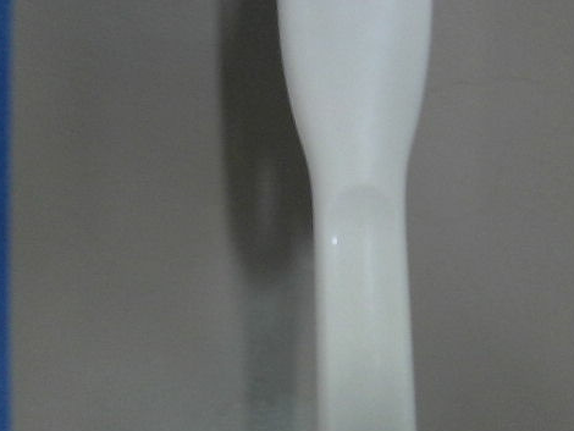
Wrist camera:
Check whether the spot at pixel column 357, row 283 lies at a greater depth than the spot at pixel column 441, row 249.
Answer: nope
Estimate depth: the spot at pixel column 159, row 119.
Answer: I'd say 26.0 cm.
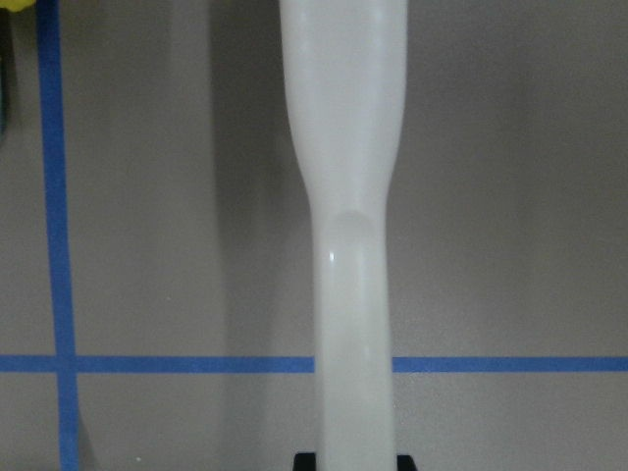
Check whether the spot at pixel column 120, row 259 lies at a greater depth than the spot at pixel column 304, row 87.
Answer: yep
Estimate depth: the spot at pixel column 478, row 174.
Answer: I'd say 24.5 cm.
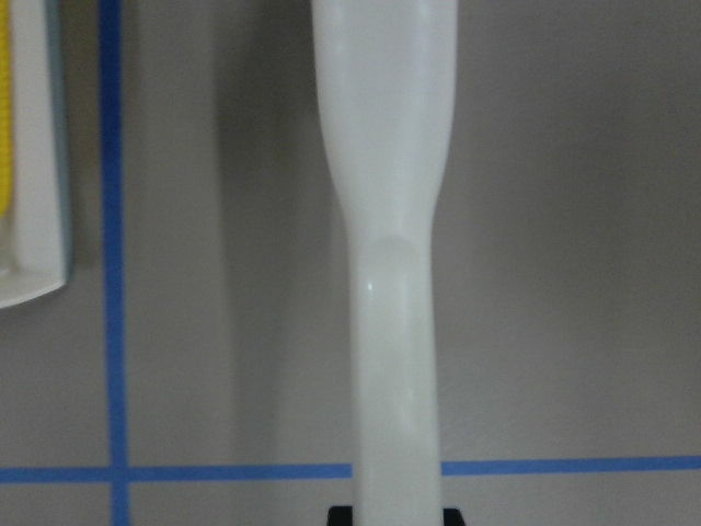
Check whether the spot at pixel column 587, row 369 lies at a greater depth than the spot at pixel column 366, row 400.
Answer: yep
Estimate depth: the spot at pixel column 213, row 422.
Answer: I'd say 28.8 cm.
